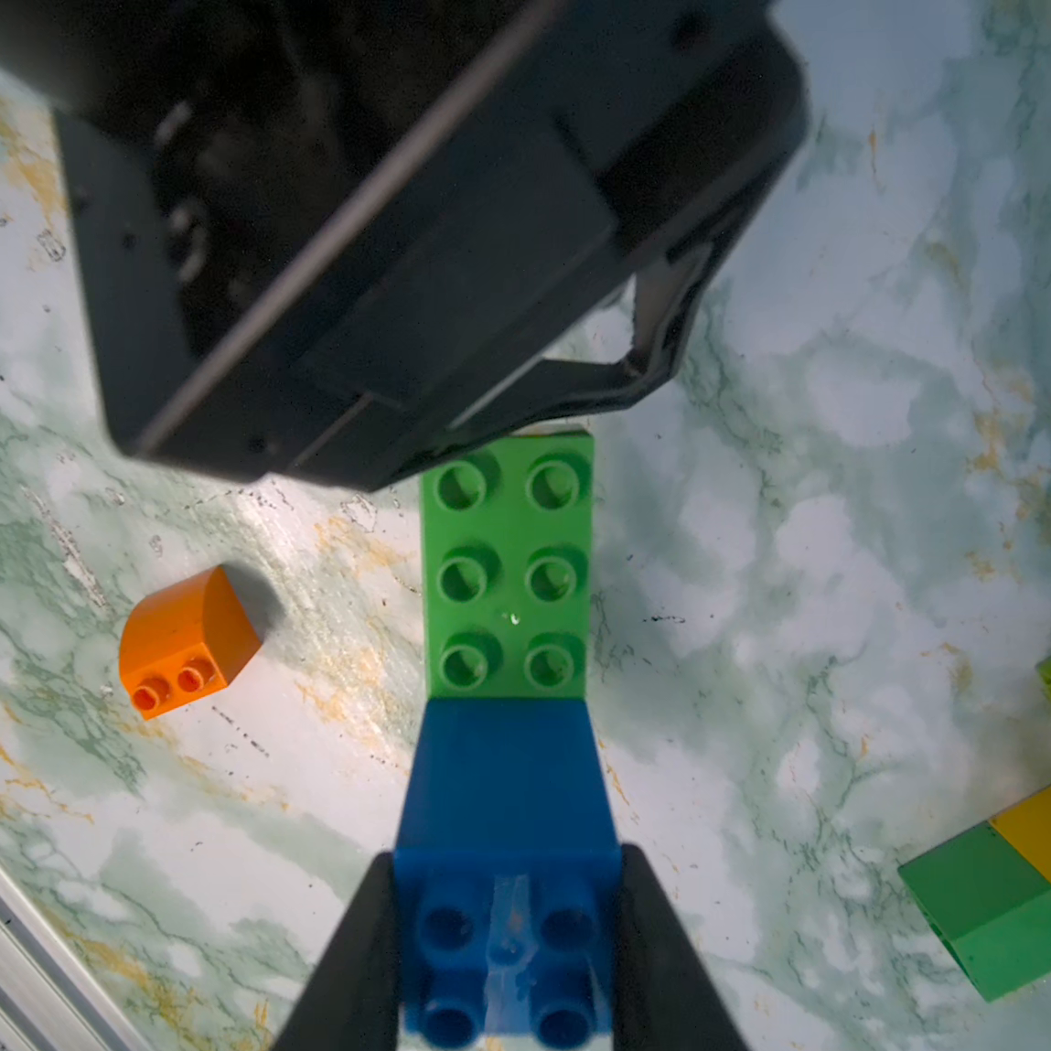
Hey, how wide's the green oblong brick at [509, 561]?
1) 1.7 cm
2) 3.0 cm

2

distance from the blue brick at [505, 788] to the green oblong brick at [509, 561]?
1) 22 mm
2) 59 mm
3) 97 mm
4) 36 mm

4

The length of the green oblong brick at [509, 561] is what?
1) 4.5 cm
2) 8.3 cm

1

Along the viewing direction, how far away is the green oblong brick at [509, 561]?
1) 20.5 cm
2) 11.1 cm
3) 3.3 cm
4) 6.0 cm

2

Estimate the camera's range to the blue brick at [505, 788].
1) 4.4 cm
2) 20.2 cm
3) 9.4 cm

3

